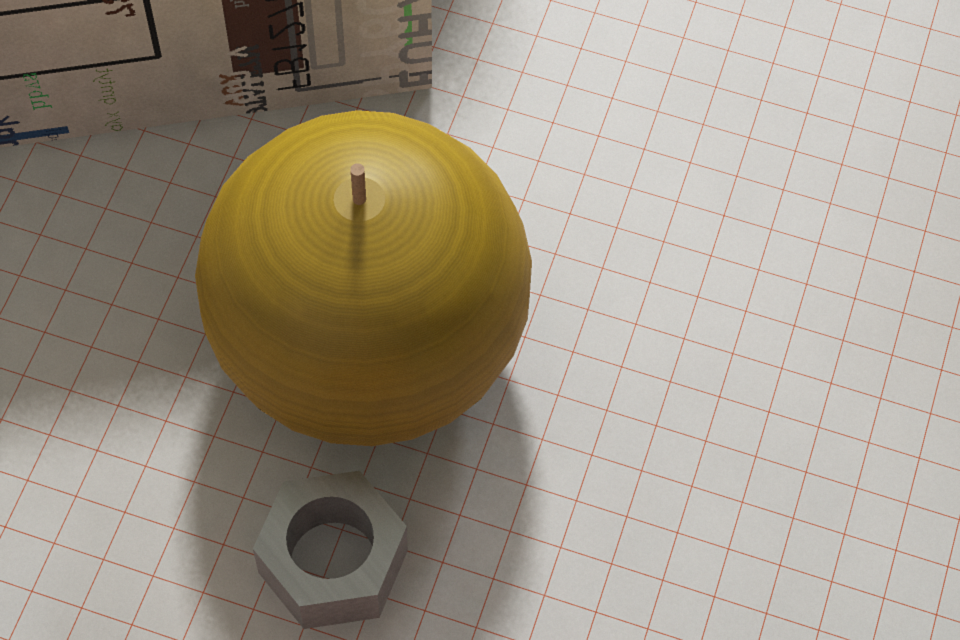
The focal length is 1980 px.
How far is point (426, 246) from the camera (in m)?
0.357
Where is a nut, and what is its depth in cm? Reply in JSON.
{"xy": [316, 510], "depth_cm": 38.6}
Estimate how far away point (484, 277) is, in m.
0.363
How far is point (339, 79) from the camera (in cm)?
43.1
